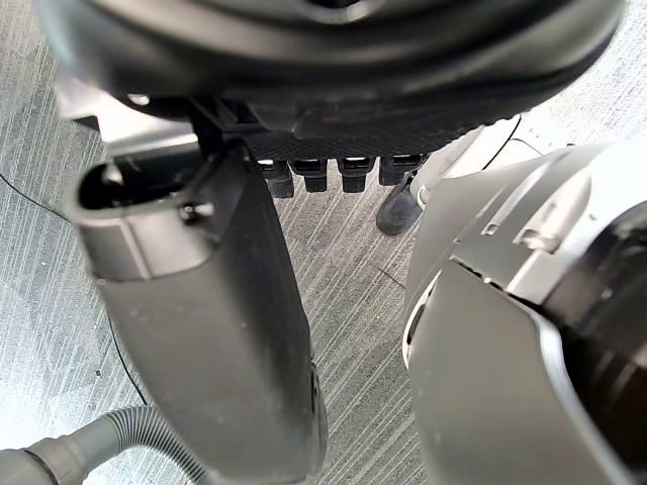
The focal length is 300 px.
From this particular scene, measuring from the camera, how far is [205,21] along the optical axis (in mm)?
38

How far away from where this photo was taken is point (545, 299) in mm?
65

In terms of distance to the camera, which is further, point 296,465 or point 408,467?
point 408,467

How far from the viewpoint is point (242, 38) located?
0.039m

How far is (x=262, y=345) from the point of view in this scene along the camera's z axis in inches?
2.18

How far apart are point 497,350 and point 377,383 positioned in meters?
0.673

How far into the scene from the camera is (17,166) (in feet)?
2.743

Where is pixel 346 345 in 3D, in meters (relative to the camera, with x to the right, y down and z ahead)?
(0.037, 0.219, 0.679)

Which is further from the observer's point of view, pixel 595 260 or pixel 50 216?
pixel 50 216

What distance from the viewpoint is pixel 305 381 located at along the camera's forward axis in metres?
0.077

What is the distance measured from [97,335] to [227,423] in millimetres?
1040

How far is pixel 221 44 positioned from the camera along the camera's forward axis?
39 millimetres

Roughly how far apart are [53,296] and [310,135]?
1.152 metres

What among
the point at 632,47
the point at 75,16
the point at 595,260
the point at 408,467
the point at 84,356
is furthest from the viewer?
the point at 84,356

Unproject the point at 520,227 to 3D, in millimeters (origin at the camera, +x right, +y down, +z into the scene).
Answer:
(53, -5, 86)

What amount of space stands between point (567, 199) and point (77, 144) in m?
1.012

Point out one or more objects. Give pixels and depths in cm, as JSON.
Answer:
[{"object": "floor", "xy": [345, 263], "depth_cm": 64.5}]

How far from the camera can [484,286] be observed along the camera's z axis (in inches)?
3.38
